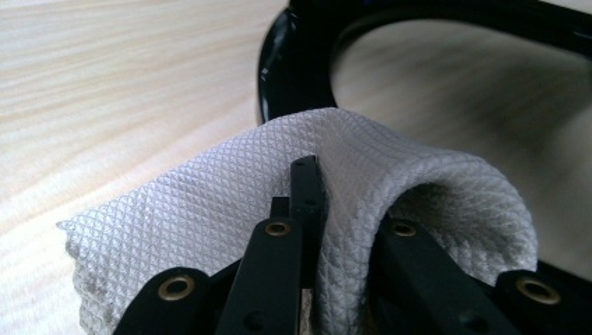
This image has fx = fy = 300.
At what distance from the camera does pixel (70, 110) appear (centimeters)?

about 14.9 cm

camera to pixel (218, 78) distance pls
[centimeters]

about 17.0 cm

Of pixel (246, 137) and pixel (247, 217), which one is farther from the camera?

pixel (246, 137)

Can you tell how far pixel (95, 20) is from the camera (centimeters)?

about 19.5 cm

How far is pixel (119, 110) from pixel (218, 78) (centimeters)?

about 5.4 cm

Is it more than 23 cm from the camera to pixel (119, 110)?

nope

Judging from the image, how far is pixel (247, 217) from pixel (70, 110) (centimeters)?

about 11.2 cm

